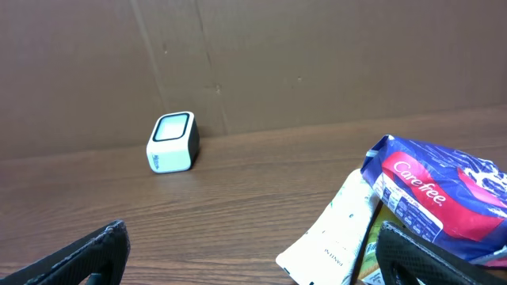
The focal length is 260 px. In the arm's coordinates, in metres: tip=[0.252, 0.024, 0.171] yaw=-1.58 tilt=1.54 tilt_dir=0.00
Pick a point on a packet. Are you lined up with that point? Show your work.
Packet: at (440, 186)
Spot straight below the gripper: below the picture
Gap right in the picture ≈ 0.139 m
Gap up in the picture ≈ 0.096 m
Picture right, in the arm's axes = (cos(yaw), sin(yaw)) = (cos(-1.58), sin(-1.58)) = (-0.009, -1.000)
Picture up, in the arm's axes = (-sin(yaw), cos(yaw)) = (1.000, -0.009)
Move = gap right · picture right + gap up · picture up = 0.139 · (-0.009, -1.000) + 0.096 · (1.000, -0.009) = (0.095, -0.140) m
Target = tip + move = (0.252, 0.024) + (0.095, -0.140) = (0.347, -0.116) m
Distance to move = √(0.095² + (-0.140)²) = 0.169 m
Lined up (within 0.02 m)? 0.169 ≥ 0.02, so no
